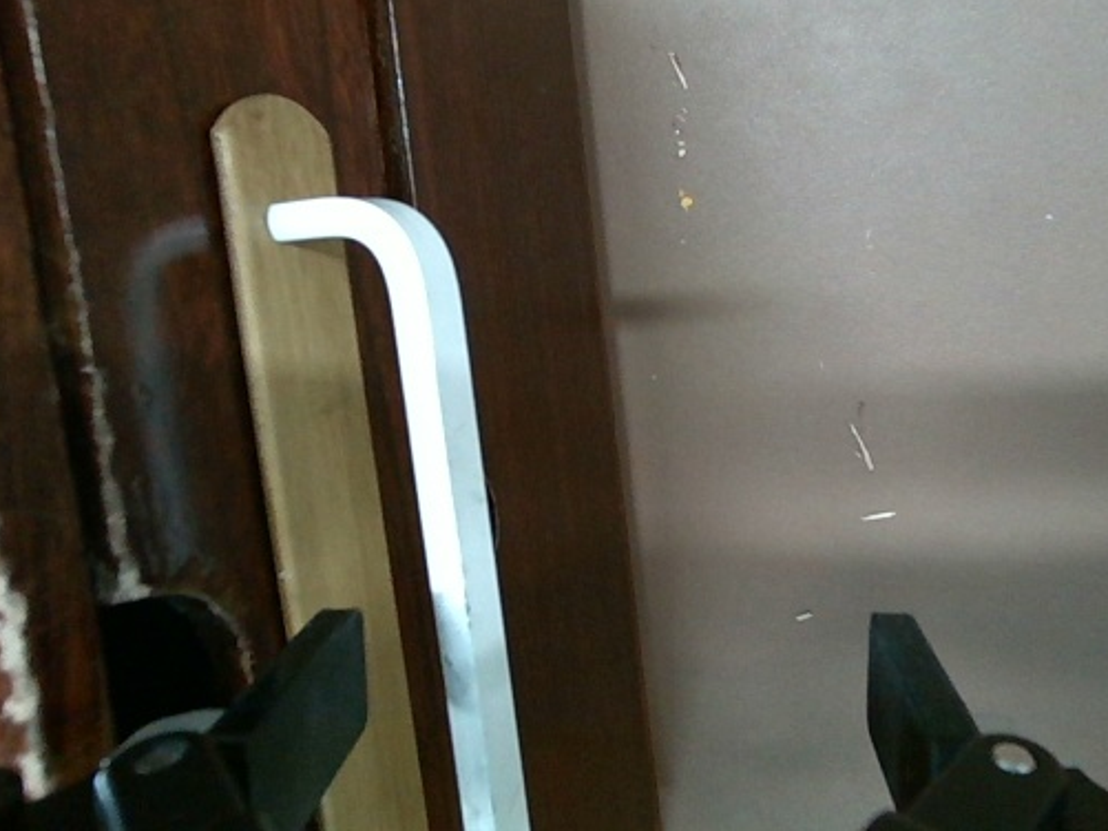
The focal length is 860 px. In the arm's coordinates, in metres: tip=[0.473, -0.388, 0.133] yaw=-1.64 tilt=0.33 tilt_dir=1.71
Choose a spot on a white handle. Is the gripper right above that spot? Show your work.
White handle: pixel (408, 246)
Spot straight below the gripper: (772, 427)
Gap right in the image ~ -0.033 m
Gap up in the image ~ 0.076 m
Image right, in the arm's axes = (cos(yaw), sin(yaw)) = (cos(-1.64), sin(-1.64)) = (-0.069, -0.998)
Image up, in the arm's axes = (-sin(yaw), cos(yaw)) = (0.998, -0.069)
Move = gap right * image right + gap up * image up = -0.033 * (-0.069, -0.998) + 0.076 * (0.998, -0.069) = (0.078, 0.028) m
New position = tip + move = (0.473, -0.388) + (0.078, 0.028) = (0.551, -0.360) m
Length of the move = sqrt(0.078**2 + 0.028**2) = 0.083 m
Lined up (within 0.02 m)? 0.083 >= 0.02, so no
